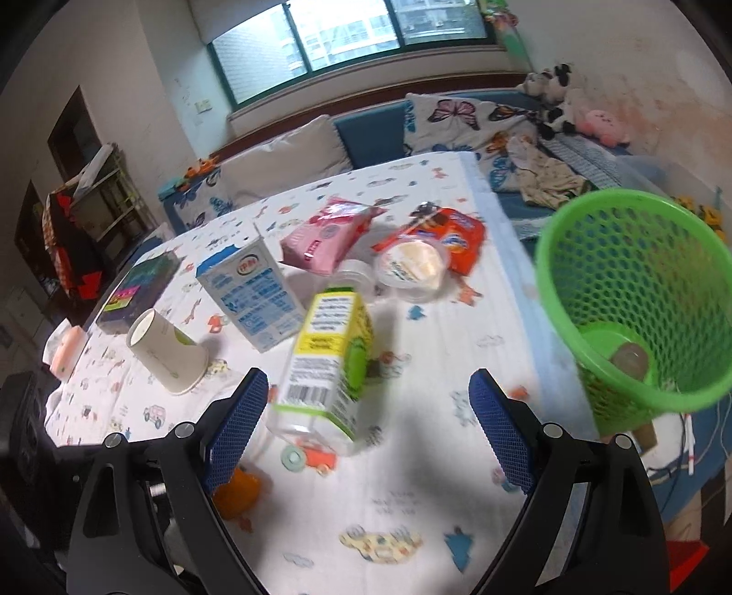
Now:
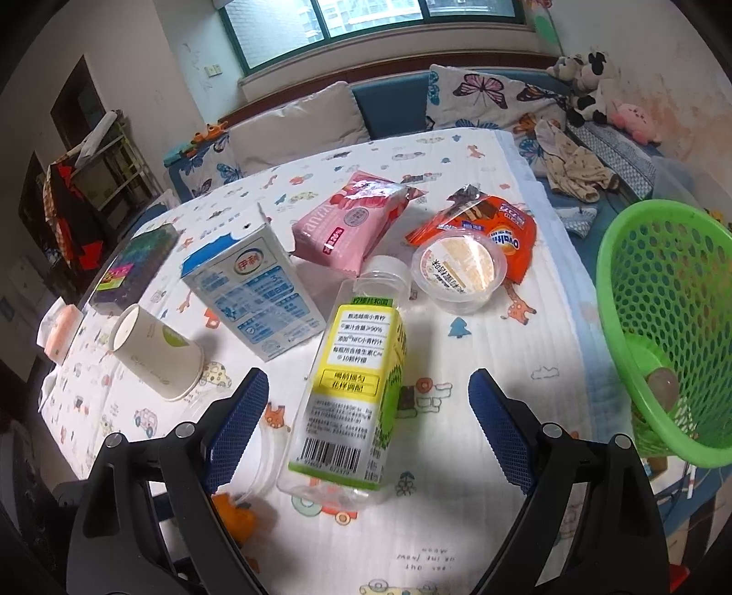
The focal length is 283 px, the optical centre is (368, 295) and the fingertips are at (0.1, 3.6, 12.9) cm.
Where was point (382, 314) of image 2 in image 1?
[347, 297]
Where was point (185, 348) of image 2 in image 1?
[193, 347]
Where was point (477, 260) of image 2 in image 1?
[427, 258]
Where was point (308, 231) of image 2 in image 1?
[292, 244]
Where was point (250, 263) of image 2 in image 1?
[249, 266]
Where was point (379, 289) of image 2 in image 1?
[347, 283]
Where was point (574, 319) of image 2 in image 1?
[516, 298]
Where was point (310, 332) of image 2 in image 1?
[297, 325]
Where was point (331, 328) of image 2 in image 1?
[309, 310]
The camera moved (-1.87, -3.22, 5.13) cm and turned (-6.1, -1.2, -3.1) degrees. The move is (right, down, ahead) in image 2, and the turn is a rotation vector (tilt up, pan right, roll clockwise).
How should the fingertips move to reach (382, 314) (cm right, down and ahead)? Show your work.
Match in image 1: (347, 297)
Lens distortion: small
Without the rotation = (347, 297) rotated by (6.1, 1.2, 3.1) degrees = (354, 266)
Shift in y = 266 - 314 = -48 px
Pixels from centre = 266 - 295 = -29 px
Depth = (focal length * move down - pixels from centre * move ahead) / shift = (283 * (-3.22) - (-29) * 5.13) / (-48) = (-911.26 - (-148.77)) / (-48) = -762.49 / (-48) = 15.9 cm
Right of the camera = (x - centre x) * depth / focal length = (382 - 368) * 15.9 / 283 = 0.8 cm
Down from the camera = (y - centre y) * depth / focal length = (314 - 295) * 15.9 / 283 = 1.1 cm
Offset = (right, down, depth) - fingertips = (0.8, 1.1, 15.9) - (0.1, 3.6, 12.9) = (0.7, -2.5, 3.0) cm
Is that point where the fingertips would close? no
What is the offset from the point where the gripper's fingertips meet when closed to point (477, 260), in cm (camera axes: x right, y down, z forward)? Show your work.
Match in image 1: (427, 258)
Lens distortion: too large to triangulate
Depth: about 19.7 cm
Right of the camera: about 8.1 cm
Down from the camera: about -2.6 cm
Offset = (right, down, depth) - fingertips = (8.1, -2.6, 19.7) - (0.1, 3.6, 12.9) = (8.0, -6.2, 6.8) cm
Is that point where the fingertips would close? no
